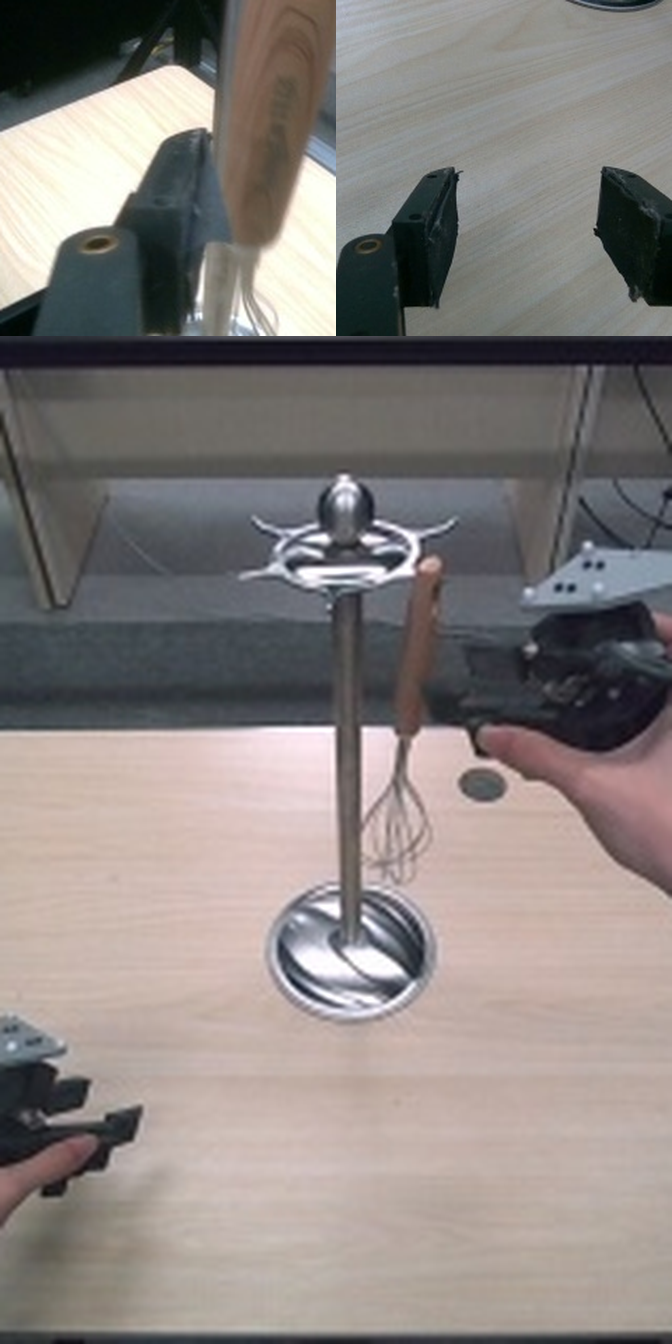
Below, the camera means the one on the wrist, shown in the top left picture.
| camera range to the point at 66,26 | 144 cm |
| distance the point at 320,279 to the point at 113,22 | 128 cm |
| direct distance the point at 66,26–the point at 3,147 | 94 cm |
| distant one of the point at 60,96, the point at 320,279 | the point at 60,96 |
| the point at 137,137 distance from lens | 60 cm |
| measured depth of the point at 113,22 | 155 cm |
